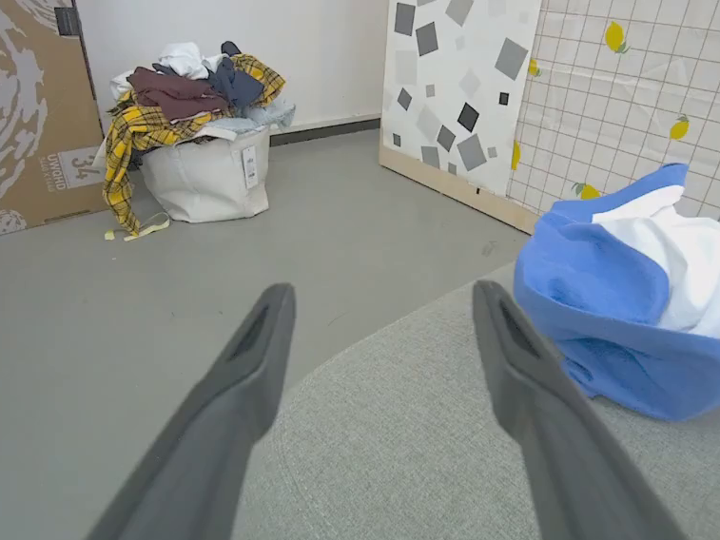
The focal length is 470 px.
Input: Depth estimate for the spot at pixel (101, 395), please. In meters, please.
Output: 0.832 m.
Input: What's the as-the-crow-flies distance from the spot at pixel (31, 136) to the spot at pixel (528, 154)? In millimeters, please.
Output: 1284 mm.
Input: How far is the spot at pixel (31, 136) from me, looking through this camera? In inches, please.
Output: 46.8 in.
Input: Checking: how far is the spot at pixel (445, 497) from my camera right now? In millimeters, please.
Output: 249 mm.
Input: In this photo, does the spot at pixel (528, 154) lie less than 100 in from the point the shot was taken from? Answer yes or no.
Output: Yes.
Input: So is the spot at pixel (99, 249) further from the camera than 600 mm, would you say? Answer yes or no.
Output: Yes.
